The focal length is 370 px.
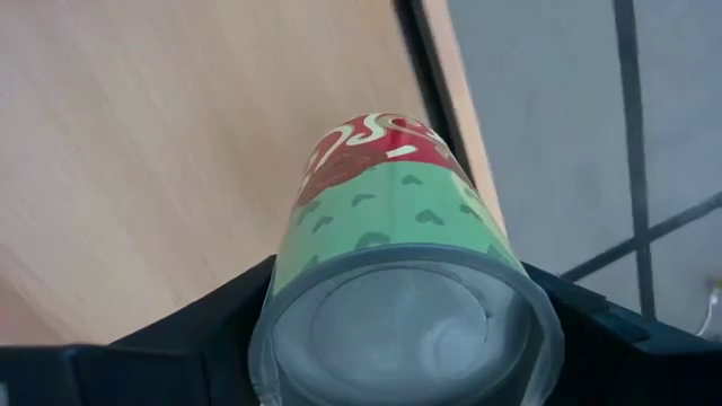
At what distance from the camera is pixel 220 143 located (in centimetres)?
16.6

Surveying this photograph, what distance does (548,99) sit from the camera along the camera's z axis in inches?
47.93

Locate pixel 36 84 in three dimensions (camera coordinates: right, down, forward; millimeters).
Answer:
(-126, -47, 143)

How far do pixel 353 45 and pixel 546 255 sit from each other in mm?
1476

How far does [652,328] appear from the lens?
0.064m

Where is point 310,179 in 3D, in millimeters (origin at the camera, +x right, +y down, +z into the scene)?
(-13, -7, 101)

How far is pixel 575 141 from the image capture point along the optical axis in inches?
51.07

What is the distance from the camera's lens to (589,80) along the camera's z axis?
1.235 metres

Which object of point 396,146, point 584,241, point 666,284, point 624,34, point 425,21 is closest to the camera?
point 396,146

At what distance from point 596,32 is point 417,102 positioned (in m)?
1.346

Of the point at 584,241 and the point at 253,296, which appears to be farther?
the point at 584,241

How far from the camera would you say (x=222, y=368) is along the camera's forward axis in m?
0.066

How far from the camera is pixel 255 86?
0.531 feet

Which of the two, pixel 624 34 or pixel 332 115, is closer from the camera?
pixel 332 115

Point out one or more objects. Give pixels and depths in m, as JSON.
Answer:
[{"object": "lid", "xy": [401, 328], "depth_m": 0.078}, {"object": "can", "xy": [389, 209], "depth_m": 0.070}]

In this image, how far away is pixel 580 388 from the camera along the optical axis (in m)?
0.071

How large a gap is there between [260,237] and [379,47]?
10.7 centimetres

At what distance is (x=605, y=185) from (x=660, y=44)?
507 mm
